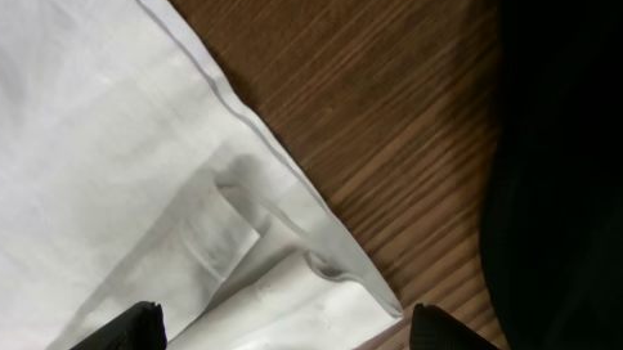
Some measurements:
the depth at the spot at pixel (326, 281)?

Approx. 183 millimetres.

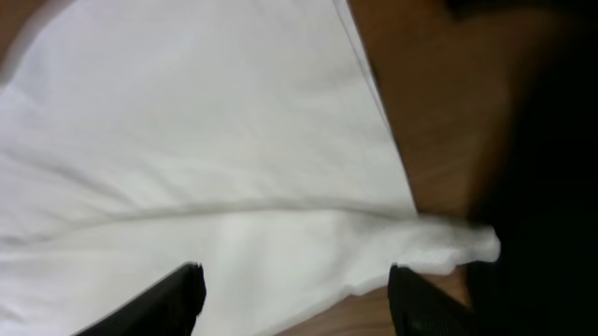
the depth at the spot at pixel (527, 92)?

Approx. 235 millimetres.

